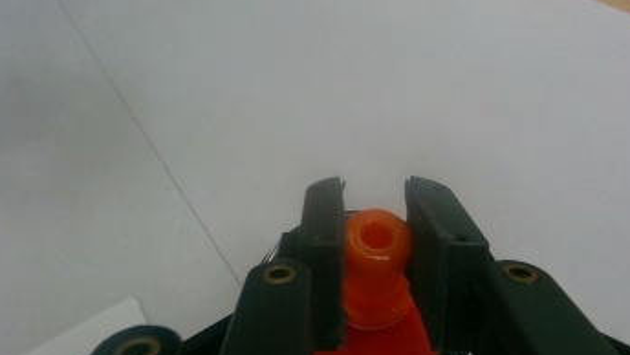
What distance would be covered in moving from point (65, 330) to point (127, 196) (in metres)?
0.06

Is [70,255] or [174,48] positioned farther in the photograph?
[174,48]

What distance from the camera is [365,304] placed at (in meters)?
0.09

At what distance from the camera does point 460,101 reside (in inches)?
7.89

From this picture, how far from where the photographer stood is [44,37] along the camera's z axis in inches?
10.07

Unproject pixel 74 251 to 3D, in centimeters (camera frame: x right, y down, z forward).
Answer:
(-9.0, 2.8, 15.3)

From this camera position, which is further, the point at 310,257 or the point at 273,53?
the point at 273,53

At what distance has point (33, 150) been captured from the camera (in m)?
0.19

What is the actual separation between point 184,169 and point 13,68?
13.7cm

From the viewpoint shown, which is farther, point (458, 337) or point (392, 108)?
point (392, 108)

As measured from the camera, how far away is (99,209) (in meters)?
0.17

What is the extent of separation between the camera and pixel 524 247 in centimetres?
14.3

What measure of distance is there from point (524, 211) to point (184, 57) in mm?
198

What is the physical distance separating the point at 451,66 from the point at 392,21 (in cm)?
5.9

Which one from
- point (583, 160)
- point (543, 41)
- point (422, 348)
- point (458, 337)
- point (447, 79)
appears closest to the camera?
point (458, 337)

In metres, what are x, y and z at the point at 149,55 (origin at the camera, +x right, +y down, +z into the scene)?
(-0.095, -0.071, 0.239)

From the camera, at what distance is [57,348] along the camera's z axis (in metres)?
0.13

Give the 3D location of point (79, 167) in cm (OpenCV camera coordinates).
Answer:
(-10.4, -0.4, 18.2)

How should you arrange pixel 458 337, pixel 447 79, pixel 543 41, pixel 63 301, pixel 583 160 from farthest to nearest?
1. pixel 543 41
2. pixel 447 79
3. pixel 583 160
4. pixel 63 301
5. pixel 458 337

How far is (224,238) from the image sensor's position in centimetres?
15.3

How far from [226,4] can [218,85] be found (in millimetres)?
90

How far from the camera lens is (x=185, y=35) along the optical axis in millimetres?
253

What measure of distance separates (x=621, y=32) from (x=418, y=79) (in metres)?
0.14
